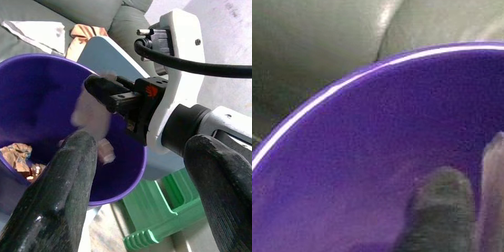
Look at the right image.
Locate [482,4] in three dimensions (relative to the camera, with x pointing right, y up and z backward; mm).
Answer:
(118, 136, -509)

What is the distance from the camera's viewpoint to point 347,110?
259mm

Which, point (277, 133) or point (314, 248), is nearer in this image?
point (277, 133)

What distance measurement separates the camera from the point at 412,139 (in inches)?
11.72

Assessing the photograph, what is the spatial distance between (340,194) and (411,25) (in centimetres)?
27.2

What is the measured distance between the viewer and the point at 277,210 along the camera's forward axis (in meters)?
0.24

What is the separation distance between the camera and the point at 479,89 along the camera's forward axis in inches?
10.96

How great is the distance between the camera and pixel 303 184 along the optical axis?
10.15 inches

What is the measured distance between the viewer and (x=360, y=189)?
0.30 meters

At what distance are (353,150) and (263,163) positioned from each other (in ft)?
0.22

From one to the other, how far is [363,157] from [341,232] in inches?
2.22

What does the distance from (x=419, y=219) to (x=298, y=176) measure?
0.18 meters

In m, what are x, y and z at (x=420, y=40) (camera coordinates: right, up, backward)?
(0.047, 0.092, -0.495)

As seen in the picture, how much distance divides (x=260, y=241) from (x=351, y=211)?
3.25 inches

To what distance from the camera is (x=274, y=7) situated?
1.818 ft

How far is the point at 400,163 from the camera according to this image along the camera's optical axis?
0.31 meters

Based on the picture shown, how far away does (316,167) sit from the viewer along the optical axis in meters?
0.26

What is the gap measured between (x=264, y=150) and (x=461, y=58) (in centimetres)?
12.0

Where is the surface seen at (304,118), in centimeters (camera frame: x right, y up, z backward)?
(-3.6, 0.4, -23.8)
